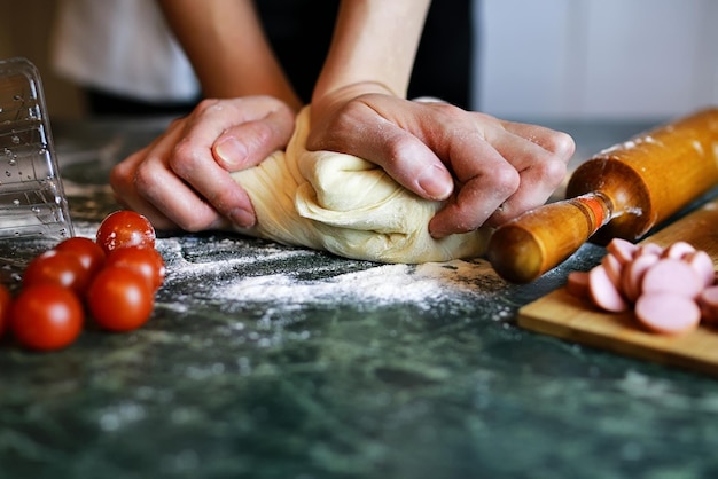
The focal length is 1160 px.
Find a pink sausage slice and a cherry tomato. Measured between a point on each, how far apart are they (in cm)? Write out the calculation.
Pink sausage slice: pixel (668, 313), depth ≈ 52.7 cm
Cherry tomato: pixel (46, 316), depth ≈ 52.3 cm
Offset in the image plane ≈ 28.2 cm
Depth offset = 52.7 - 52.3 = 0.4 cm
Distance = sqrt(offset in the image plane^2 + depth offset^2) = sqrt(28.2^2 + 0.4^2) = 28.2 cm
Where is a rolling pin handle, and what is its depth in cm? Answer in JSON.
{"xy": [546, 236], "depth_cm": 56.4}
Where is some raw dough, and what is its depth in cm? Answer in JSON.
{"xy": [346, 206], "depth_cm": 64.6}
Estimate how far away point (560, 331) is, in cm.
54.3
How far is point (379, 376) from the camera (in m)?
0.509
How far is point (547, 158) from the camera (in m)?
0.614
